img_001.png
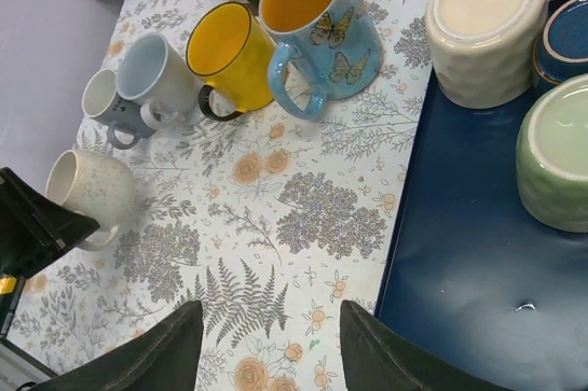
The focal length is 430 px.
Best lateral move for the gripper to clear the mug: left.
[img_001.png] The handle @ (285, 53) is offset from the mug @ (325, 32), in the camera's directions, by 3.4cm to the left, 1.2cm down and 1.3cm forward.
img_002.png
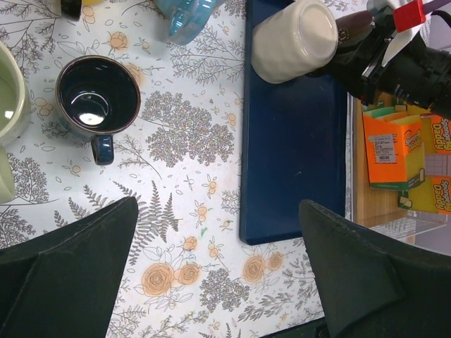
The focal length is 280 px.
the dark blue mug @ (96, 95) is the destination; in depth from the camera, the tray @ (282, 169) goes closer
